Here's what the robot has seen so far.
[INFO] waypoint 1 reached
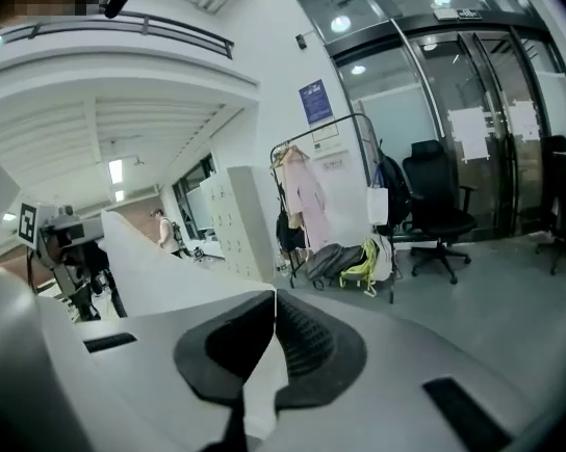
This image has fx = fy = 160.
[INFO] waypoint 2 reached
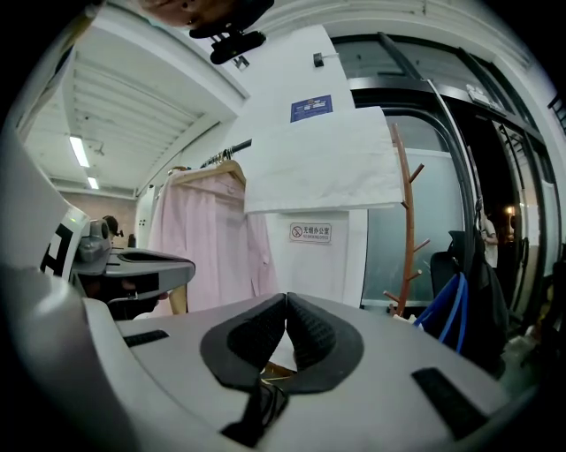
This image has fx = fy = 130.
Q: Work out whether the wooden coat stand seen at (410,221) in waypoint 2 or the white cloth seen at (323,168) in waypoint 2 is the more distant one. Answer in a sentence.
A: The wooden coat stand is further away.
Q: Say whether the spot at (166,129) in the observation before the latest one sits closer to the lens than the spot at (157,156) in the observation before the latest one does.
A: yes
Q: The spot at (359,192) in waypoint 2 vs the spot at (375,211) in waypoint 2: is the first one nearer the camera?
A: yes
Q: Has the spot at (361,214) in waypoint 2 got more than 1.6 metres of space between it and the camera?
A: no
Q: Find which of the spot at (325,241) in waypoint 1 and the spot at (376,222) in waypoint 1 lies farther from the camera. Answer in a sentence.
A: The spot at (325,241) in waypoint 1 is farther.
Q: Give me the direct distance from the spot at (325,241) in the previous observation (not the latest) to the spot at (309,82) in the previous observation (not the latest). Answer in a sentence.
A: It comes to 1.8 metres.
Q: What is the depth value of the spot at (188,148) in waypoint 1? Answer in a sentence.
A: It's roughly 3.0 metres from the lens.
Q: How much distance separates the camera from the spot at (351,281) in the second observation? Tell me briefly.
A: Approximately 0.6 metres.
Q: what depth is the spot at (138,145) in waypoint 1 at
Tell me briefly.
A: Roughly 2.1 metres.
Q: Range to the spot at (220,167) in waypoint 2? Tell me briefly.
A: Approximately 0.4 metres.
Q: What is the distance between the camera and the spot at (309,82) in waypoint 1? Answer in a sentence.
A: The depth is 1.4 metres.
